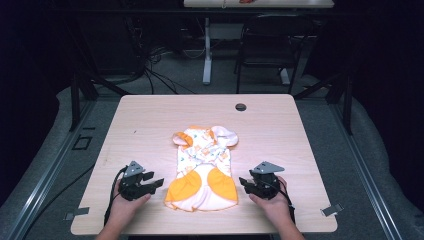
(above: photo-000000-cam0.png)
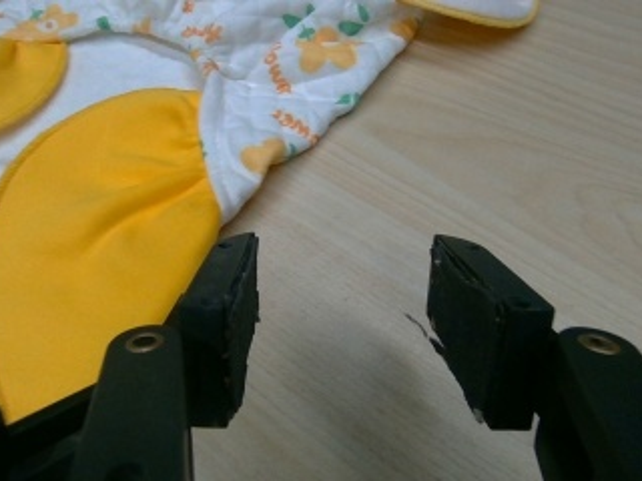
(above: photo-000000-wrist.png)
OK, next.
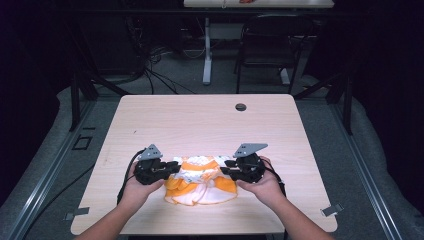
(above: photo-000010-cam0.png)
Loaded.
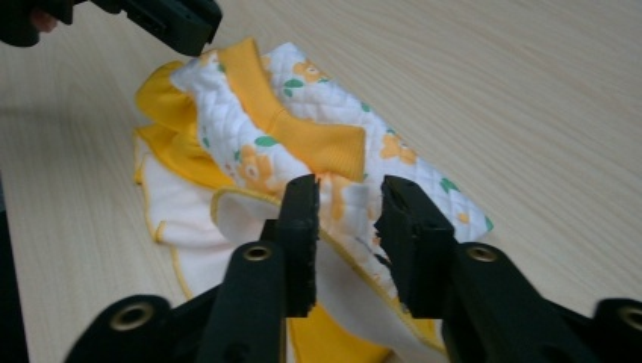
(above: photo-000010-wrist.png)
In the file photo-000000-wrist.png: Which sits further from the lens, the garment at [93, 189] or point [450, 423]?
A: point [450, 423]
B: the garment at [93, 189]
B: the garment at [93, 189]

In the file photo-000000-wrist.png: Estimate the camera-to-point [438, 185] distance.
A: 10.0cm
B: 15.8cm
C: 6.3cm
B: 15.8cm

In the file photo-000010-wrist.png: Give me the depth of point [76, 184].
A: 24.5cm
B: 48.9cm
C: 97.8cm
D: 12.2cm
A: 24.5cm

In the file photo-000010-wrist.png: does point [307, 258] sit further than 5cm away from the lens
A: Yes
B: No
A: Yes

